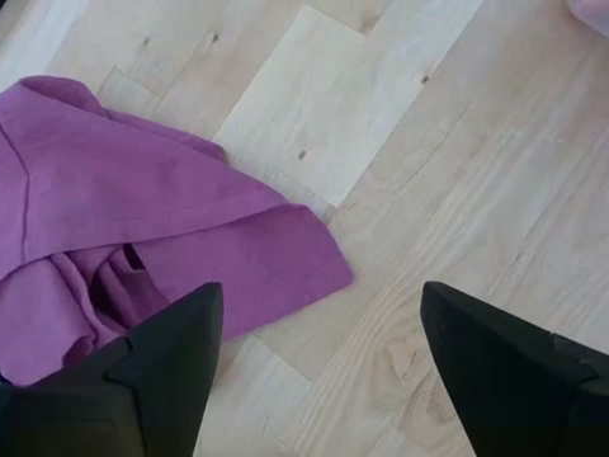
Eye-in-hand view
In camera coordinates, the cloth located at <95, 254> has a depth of 23.0 centimeters.
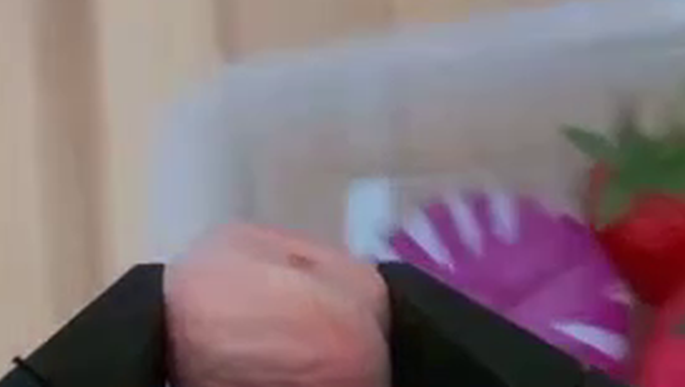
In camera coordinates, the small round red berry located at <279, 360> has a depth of 9.1 centimeters.
